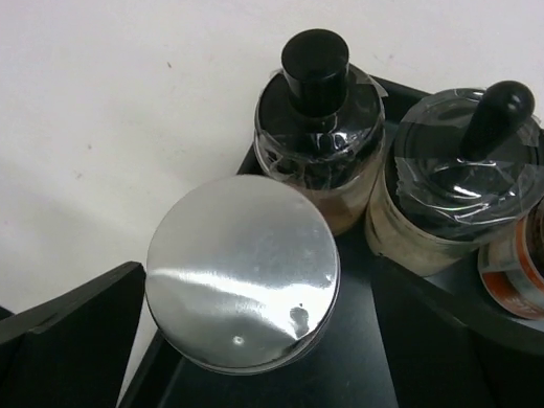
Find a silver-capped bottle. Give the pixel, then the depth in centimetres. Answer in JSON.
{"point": [244, 272], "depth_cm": 11.8}

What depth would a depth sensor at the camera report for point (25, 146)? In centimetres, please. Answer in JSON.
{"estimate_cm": 31.7}

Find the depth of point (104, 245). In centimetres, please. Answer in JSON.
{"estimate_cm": 28.2}

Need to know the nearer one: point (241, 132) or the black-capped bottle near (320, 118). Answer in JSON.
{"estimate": "black-capped bottle near (320, 118)"}

